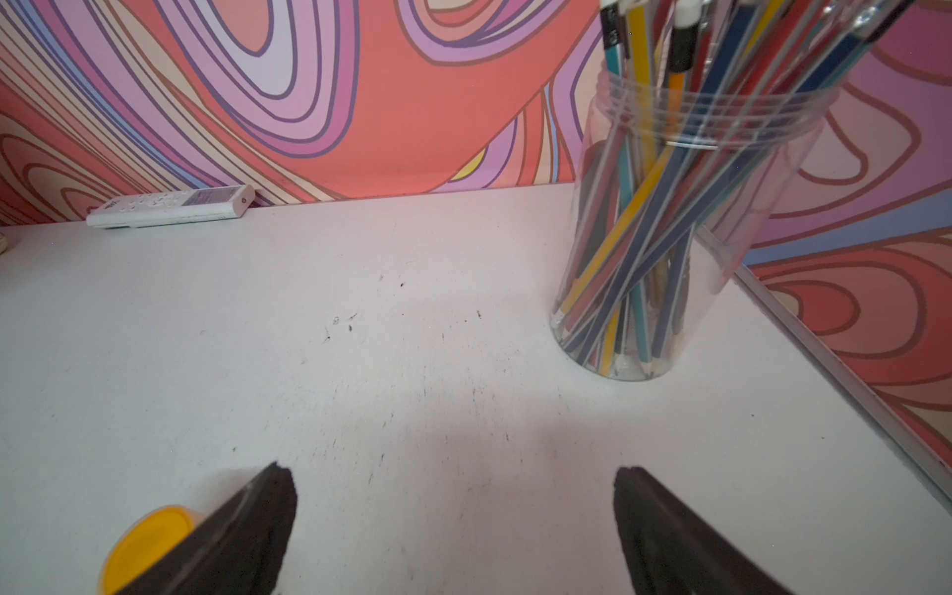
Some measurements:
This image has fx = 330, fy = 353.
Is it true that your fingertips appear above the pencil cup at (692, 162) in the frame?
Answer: No.
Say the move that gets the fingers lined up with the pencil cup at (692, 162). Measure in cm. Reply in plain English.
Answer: To point right at the pencil cup, I need to shift 8.6 centimeters right and 7.4 centimeters up.
